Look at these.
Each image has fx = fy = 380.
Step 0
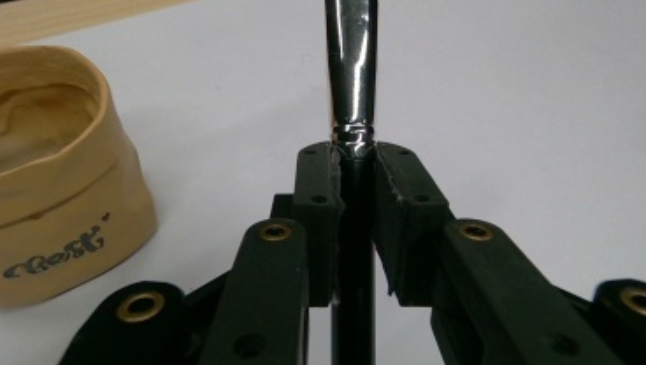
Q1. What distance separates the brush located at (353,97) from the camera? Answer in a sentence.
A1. It's roughly 8.8 cm from the lens.

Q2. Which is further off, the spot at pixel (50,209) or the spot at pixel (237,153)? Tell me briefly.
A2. the spot at pixel (237,153)

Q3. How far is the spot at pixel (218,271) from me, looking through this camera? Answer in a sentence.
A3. The depth is 17.6 cm.

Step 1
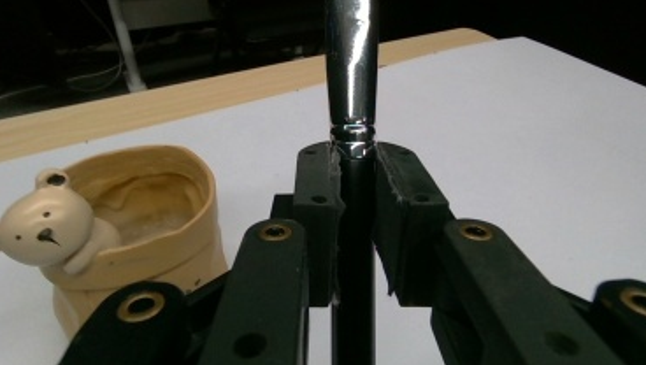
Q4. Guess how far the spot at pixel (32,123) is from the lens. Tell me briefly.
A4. About 33.1 cm.

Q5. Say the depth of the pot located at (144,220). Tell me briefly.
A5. Roughly 21.8 cm from the viewpoint.

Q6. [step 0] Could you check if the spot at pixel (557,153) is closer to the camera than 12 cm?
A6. no

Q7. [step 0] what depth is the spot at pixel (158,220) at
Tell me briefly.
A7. Somewhere near 18.9 cm.

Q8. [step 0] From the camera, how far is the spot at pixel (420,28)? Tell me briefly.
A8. Somewhere near 31.4 cm.

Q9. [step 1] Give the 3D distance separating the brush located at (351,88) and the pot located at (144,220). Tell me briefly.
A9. Roughly 17.4 cm in a straight line.

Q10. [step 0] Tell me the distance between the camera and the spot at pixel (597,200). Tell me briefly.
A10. 22.1 cm from the camera.

